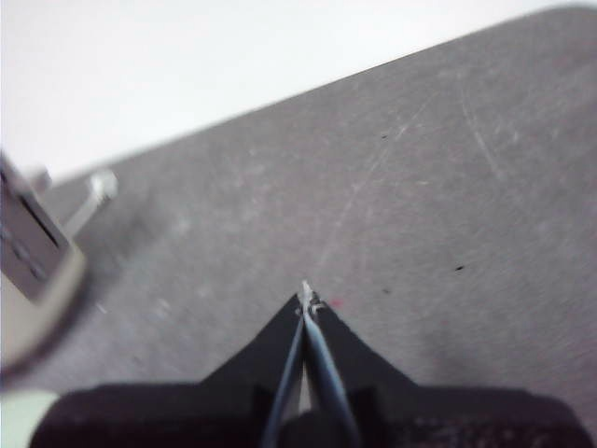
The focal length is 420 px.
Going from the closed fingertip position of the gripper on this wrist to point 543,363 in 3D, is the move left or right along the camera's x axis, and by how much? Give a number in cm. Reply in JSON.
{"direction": "right", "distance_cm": 12.5}

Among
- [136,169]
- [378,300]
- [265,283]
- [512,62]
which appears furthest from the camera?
[136,169]

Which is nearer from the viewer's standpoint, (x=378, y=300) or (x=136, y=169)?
(x=378, y=300)

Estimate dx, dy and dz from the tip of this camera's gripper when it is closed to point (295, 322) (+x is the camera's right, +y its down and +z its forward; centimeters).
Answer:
(-0.3, -0.1, -2.8)

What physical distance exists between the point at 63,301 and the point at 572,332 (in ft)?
1.306

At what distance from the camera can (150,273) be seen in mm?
424

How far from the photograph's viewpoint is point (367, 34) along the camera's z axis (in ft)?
2.326

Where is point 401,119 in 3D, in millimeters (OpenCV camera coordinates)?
(119, -128, 523)

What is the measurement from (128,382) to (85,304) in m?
0.141

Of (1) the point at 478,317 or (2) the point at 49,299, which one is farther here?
(2) the point at 49,299

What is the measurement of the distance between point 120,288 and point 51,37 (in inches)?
20.48

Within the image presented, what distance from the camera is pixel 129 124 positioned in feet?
2.555

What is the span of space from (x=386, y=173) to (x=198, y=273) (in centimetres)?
21.1

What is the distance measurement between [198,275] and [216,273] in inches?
0.83

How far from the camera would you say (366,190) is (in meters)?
0.416

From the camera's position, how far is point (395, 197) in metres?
0.390

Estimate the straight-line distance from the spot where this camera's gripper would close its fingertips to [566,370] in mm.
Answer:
164

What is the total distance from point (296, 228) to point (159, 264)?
0.149 meters

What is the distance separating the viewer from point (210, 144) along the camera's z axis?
69.2 centimetres

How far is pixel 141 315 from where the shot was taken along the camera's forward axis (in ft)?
1.221

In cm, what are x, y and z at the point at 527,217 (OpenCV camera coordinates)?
(16.4, -0.4, 31.3)

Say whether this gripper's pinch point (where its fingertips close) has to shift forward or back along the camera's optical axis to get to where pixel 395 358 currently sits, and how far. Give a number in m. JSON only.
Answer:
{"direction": "forward", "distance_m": 0.120}

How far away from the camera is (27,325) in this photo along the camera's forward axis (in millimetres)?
350

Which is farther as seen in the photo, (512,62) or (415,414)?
(512,62)

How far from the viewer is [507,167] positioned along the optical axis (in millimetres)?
370

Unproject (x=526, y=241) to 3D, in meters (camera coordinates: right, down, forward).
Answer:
(0.154, 0.013, 0.294)

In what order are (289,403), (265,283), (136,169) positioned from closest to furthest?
(289,403) → (265,283) → (136,169)
